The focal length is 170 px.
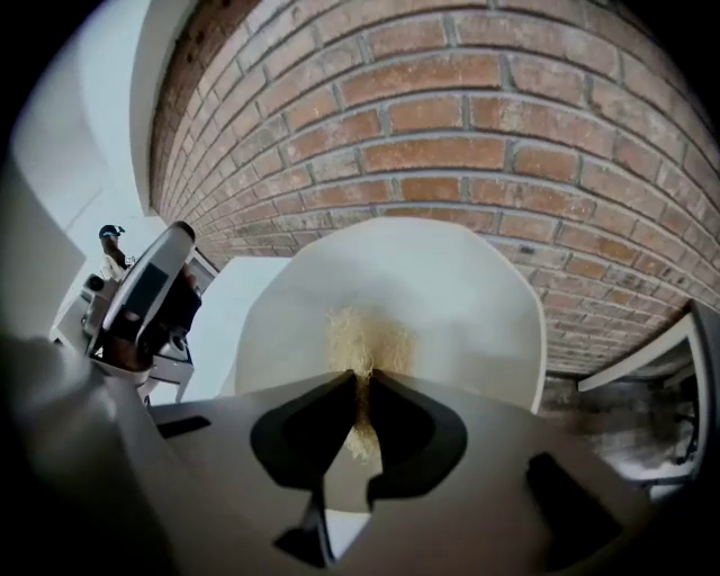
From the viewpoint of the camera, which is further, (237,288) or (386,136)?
(237,288)

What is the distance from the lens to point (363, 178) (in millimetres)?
300

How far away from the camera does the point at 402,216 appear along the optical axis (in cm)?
33.6

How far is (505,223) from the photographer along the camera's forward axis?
0.249m

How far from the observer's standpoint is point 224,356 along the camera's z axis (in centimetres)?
33.3

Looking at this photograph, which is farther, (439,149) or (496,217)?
(496,217)

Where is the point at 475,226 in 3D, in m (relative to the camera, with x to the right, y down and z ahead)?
(0.220, -0.119, 0.284)

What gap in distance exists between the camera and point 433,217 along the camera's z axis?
30.9 cm

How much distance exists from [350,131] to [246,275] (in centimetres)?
49.2

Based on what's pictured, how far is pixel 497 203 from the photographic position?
23.1 cm

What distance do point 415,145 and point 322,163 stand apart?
7.47 inches

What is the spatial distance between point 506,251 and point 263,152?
0.599 m

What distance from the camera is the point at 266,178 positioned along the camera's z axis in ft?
1.241

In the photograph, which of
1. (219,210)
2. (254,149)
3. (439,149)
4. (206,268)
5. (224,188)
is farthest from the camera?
(206,268)

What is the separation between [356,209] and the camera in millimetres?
367

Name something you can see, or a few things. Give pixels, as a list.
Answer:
- pan floor (450, 293)

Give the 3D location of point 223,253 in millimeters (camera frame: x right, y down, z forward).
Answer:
(-1020, -253, 1034)

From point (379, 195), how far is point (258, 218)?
1.553ft
